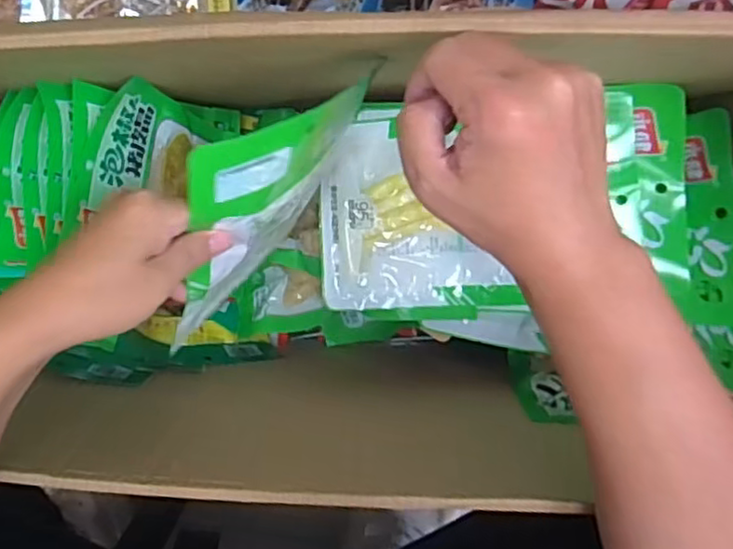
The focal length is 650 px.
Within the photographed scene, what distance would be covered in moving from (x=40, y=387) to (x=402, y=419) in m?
0.305

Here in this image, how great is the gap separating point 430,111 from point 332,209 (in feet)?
0.809

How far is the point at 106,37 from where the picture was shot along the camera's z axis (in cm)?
31.3

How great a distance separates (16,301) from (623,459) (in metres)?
0.286

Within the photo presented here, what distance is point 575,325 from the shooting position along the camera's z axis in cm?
31.8

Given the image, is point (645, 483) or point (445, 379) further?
point (445, 379)

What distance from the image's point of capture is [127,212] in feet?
1.090

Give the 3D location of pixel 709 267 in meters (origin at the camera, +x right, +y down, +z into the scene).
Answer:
(0.239, -0.011, 0.531)

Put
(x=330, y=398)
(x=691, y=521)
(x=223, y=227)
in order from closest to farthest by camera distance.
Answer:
(x=691, y=521), (x=223, y=227), (x=330, y=398)

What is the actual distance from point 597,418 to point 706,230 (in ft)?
0.890

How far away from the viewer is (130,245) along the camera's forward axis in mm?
332

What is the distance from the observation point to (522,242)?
0.310m

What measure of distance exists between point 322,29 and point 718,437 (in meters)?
0.246

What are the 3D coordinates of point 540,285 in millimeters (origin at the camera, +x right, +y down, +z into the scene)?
(75, 2, 318)

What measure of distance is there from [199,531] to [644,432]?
1.122 ft

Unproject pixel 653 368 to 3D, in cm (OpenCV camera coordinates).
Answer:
(11.6, 3.6, 31.4)

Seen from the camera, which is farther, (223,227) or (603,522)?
(223,227)

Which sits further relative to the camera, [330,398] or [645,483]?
[330,398]

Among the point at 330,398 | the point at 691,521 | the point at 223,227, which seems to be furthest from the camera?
the point at 330,398

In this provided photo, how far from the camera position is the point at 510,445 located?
593 millimetres

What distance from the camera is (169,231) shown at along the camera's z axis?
35.3cm

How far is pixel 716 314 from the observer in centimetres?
52.9

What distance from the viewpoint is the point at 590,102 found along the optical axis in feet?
1.018
